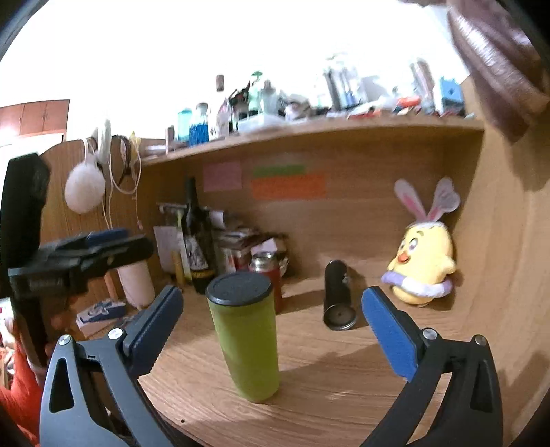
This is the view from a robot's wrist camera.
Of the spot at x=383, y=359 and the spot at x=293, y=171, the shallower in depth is the spot at x=383, y=359.
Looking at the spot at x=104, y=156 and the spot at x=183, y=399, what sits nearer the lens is the spot at x=183, y=399.
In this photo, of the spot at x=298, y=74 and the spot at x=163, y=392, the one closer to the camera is the spot at x=163, y=392.
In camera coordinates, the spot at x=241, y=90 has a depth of 0.472 m.
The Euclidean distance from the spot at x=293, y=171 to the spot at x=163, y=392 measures 0.567 m.
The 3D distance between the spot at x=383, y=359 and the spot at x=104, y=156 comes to 0.714 m.
